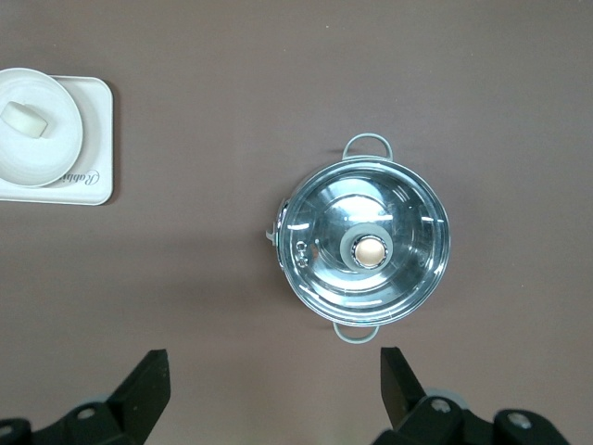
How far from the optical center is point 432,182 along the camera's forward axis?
62.7 cm

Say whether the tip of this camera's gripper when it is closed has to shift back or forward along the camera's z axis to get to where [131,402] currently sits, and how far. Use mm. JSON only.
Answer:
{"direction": "back", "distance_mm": 49}

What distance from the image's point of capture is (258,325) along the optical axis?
2.170 feet

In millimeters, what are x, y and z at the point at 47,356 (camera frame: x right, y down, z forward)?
(-477, 252, 675)

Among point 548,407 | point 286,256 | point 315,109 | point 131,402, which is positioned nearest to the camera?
point 131,402

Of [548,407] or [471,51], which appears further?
[548,407]

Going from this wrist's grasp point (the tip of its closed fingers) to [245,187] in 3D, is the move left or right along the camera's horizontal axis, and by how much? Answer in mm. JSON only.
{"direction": "left", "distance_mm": 84}

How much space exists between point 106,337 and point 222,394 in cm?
24.4

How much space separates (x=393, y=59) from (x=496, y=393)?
2.082 feet

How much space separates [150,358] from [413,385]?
0.098m

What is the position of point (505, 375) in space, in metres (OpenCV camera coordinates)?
(0.384, 0.283, 0.660)

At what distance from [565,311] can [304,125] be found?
1.901 ft

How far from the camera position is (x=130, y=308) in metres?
0.663

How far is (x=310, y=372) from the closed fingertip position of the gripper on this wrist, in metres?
0.551

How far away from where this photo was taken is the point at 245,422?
682 mm

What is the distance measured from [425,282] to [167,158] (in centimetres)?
47.8

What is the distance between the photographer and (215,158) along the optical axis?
631 mm

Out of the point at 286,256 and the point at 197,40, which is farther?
the point at 197,40

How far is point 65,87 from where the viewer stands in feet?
2.035

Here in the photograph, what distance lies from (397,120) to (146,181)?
17.83 inches

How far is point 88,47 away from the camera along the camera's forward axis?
61.5cm

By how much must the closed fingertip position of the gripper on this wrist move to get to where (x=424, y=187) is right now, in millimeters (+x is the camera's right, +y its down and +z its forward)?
(190, -111, 345)

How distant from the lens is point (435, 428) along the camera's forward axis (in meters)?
0.094

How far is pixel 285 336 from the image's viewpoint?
66.3 centimetres

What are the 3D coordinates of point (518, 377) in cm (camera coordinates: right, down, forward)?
(40.8, 28.6, 66.0)

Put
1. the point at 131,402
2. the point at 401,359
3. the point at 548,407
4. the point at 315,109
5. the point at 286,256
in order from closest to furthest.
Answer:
the point at 131,402 → the point at 401,359 → the point at 286,256 → the point at 315,109 → the point at 548,407
